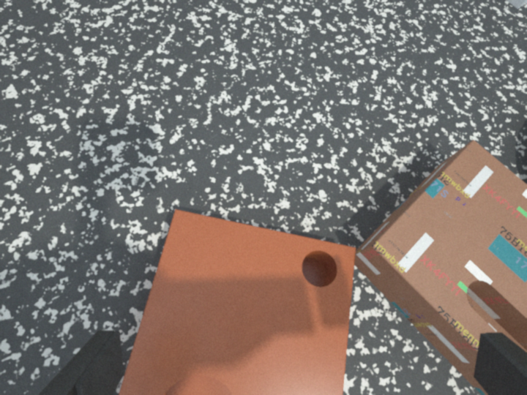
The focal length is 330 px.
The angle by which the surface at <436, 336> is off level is 90 degrees.
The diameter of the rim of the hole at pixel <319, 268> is 2.1 centimetres.
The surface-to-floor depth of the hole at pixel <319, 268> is 2.3 centimetres.
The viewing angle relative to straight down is 22 degrees.
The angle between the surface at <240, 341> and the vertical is 90 degrees.
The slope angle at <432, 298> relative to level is 1 degree.
